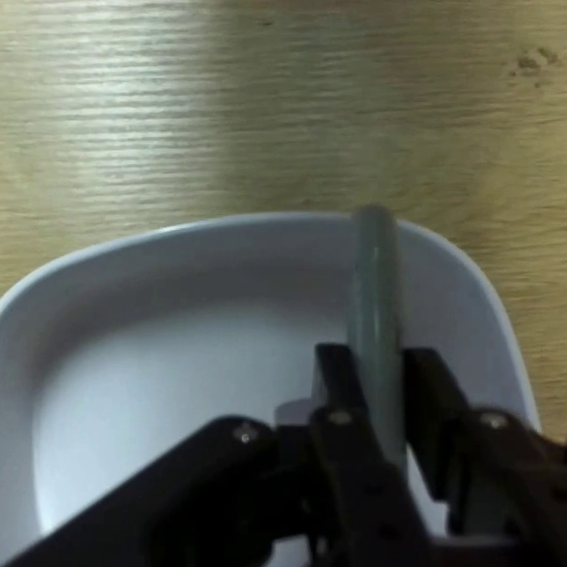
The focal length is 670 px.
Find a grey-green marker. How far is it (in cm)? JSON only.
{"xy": [376, 291], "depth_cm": 16.8}
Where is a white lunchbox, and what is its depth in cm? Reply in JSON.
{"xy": [166, 390], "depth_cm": 26.0}
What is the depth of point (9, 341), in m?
0.21
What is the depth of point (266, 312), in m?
0.26
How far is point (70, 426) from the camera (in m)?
0.26
